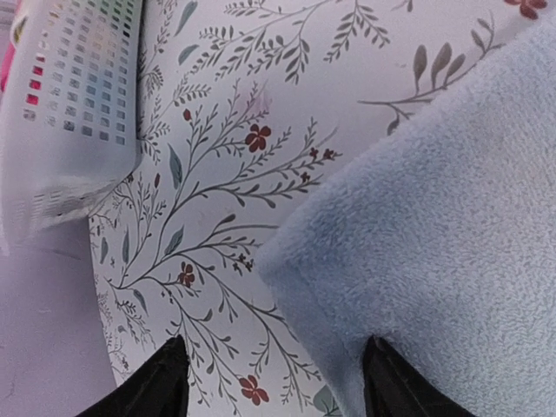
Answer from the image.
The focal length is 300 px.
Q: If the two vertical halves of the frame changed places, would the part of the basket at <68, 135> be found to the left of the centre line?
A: no
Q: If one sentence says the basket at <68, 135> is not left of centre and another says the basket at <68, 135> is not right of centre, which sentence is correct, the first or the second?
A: the second
